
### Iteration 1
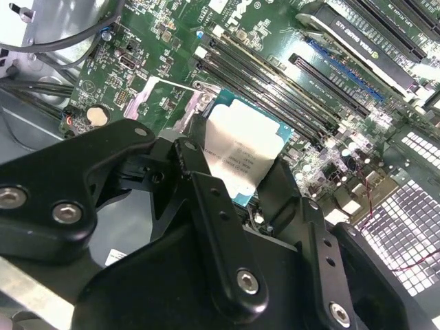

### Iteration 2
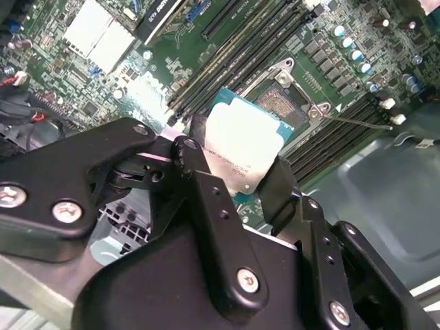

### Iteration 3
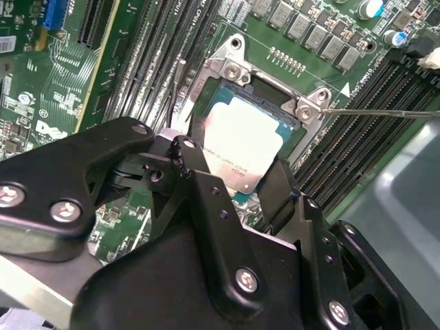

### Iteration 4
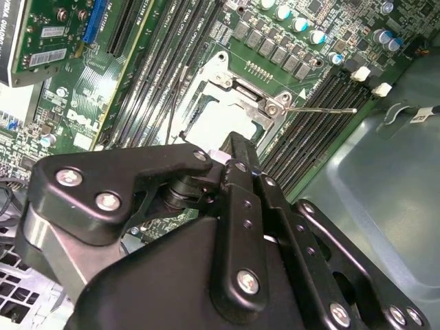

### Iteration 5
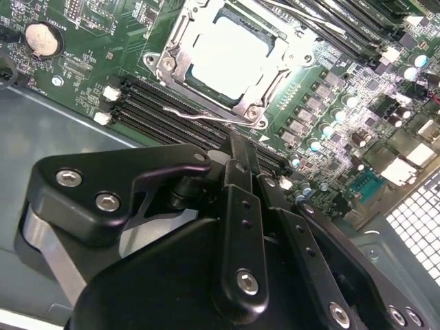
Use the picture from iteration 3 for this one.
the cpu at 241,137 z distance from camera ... 14.3 cm
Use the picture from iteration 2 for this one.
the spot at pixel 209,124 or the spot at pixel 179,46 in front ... The spot at pixel 209,124
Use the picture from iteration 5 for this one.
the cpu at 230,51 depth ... 18.2 cm
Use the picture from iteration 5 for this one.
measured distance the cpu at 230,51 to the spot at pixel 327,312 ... 16.3 cm
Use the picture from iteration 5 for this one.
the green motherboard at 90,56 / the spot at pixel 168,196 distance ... 14.1 cm
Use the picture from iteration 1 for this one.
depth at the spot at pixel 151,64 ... 24.6 cm
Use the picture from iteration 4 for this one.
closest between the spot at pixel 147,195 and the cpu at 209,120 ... The spot at pixel 147,195
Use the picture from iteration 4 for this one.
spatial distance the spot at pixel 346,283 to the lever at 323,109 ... 14.6 cm
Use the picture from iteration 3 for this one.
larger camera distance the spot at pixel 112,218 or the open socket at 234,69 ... The spot at pixel 112,218
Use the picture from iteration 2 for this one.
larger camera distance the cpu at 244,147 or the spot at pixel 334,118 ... The spot at pixel 334,118
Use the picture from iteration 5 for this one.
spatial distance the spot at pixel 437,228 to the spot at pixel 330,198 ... 8.6 cm
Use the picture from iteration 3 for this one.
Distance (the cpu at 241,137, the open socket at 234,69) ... 3.7 cm
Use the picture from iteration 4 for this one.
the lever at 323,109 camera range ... 21.0 cm
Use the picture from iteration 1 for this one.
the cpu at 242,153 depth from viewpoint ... 14.2 cm
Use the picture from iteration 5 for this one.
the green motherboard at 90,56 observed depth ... 19.1 cm
